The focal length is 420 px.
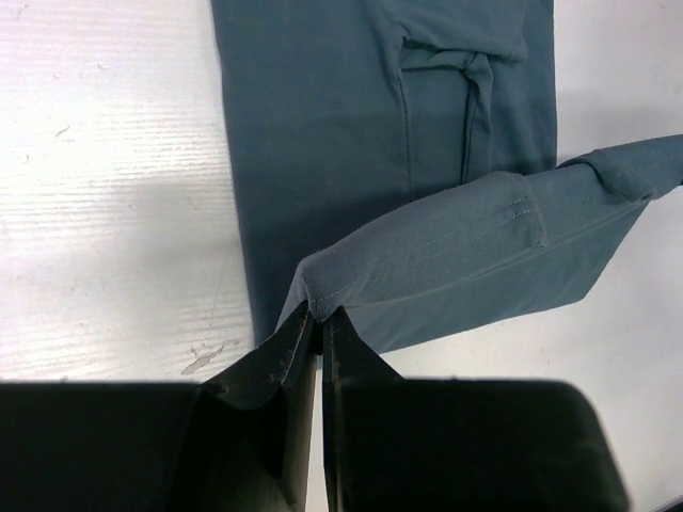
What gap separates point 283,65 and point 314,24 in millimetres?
32

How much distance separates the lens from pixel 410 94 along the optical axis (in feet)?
0.916

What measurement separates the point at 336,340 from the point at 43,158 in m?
0.198

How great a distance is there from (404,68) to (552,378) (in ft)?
0.982

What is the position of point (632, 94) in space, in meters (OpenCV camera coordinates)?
(0.263, -0.150, 0.367)

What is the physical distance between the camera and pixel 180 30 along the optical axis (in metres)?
0.225

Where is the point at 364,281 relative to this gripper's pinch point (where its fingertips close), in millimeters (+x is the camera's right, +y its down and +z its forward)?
(16, -10, 6)

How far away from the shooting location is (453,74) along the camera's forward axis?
28.9 centimetres

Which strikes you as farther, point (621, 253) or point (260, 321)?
point (621, 253)

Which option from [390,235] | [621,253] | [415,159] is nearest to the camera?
[390,235]

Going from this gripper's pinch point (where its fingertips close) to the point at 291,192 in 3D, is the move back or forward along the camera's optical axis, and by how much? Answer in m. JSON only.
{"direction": "forward", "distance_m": 0.108}

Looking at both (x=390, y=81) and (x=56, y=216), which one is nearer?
(x=56, y=216)

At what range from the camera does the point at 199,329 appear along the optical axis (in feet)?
0.832

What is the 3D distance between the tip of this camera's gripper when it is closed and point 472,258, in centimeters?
8.8

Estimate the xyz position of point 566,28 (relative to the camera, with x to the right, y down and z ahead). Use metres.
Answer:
(0.182, -0.186, 0.326)

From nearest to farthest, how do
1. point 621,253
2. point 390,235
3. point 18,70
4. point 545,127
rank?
point 390,235 → point 18,70 → point 545,127 → point 621,253

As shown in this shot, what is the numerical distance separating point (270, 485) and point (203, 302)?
0.685 ft

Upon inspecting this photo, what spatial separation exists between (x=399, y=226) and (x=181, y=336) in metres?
0.154

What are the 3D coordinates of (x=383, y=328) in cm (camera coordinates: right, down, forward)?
(2.8, 3.9, 24.7)

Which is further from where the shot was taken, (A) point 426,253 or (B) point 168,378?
(B) point 168,378

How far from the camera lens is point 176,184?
0.237 m

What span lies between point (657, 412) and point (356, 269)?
48.9 cm

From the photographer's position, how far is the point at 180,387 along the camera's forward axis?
0.034 m

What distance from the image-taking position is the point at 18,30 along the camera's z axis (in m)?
0.199

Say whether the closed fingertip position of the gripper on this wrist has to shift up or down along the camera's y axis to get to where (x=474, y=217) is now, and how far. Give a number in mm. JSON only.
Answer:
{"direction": "up", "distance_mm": 38}

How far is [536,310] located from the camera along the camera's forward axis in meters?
0.319

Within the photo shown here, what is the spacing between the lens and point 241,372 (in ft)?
0.271
